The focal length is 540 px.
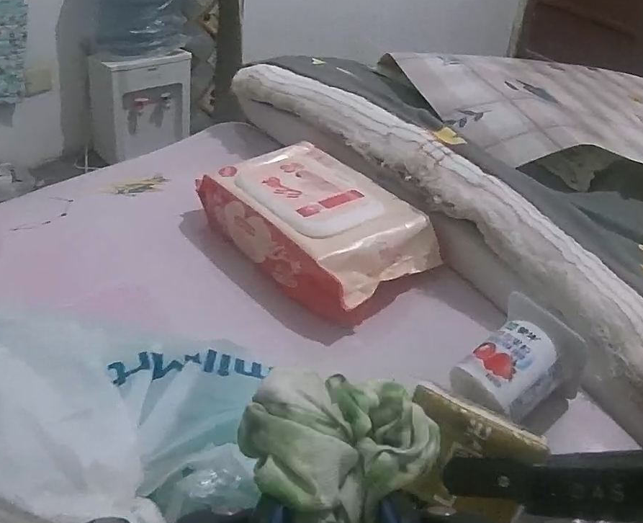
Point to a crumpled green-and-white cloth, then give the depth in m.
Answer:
(337, 440), 0.125 m

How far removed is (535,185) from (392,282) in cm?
16.6

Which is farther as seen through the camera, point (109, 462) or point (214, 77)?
point (214, 77)

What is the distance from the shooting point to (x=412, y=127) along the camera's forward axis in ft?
1.51

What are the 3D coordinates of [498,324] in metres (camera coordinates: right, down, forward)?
(0.126, 0.042, 0.368)

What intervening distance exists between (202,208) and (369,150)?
157 mm

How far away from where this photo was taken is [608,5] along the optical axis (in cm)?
219.6

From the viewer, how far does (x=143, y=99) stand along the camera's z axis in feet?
5.08

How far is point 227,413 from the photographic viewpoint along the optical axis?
0.21m

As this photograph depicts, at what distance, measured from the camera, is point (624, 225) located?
46.9 centimetres

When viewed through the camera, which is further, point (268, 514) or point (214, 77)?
point (214, 77)

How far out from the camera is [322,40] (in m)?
2.04

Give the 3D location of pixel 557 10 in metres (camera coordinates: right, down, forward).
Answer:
(1.206, -1.377, 2.433)

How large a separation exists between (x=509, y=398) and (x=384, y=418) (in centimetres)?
16.3

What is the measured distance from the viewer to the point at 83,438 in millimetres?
155

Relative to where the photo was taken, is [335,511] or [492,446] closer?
[335,511]

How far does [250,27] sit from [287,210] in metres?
1.68

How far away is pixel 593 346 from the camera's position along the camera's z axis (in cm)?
31.9

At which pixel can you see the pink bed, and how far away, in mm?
(96, 253), 427 mm
